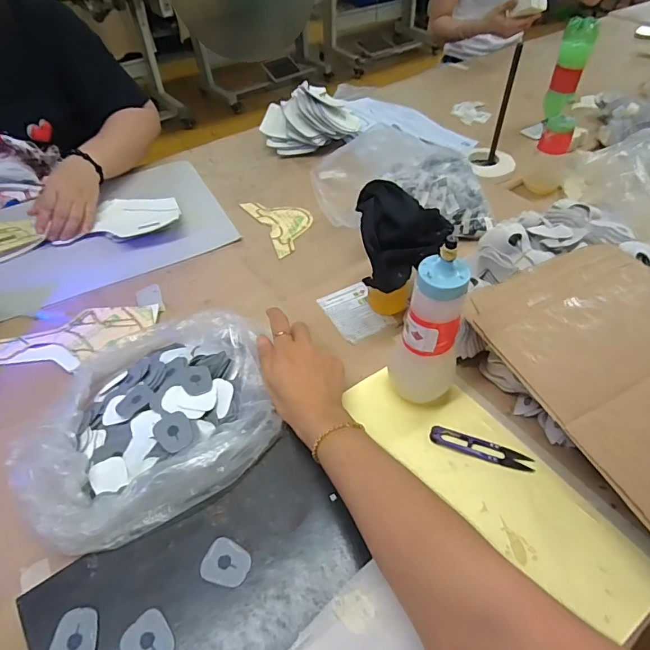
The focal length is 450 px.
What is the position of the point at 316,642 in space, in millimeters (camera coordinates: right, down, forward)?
(-6, 220, 311)

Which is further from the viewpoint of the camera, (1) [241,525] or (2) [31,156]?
(2) [31,156]

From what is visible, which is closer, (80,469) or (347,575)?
(347,575)

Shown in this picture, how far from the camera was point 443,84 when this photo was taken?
1207 millimetres

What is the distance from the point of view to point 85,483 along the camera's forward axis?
42.2cm

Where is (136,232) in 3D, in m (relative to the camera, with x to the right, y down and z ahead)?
(-0.290, -0.143, 0.694)

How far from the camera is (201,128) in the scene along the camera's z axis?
8.413 ft

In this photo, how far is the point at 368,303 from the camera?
60.7cm

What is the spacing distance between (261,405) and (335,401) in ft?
0.245

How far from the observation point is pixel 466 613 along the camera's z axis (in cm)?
24.6

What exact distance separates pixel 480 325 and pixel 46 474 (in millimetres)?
436

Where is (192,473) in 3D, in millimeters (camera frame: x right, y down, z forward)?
(-118, 132, 401)

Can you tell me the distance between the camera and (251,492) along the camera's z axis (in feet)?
1.380

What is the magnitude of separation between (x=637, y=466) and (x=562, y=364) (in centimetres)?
10.7

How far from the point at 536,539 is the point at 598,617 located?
67 mm

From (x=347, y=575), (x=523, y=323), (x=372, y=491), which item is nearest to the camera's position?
(x=372, y=491)

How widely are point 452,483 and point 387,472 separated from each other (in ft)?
0.445

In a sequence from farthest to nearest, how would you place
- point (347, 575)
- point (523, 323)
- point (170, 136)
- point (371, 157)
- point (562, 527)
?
point (170, 136) → point (371, 157) → point (523, 323) → point (562, 527) → point (347, 575)

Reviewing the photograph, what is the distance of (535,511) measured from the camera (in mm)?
419

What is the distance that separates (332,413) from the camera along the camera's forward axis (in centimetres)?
43.4

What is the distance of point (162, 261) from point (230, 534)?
437mm

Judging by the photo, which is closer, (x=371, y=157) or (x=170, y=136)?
(x=371, y=157)

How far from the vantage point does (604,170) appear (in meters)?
0.799
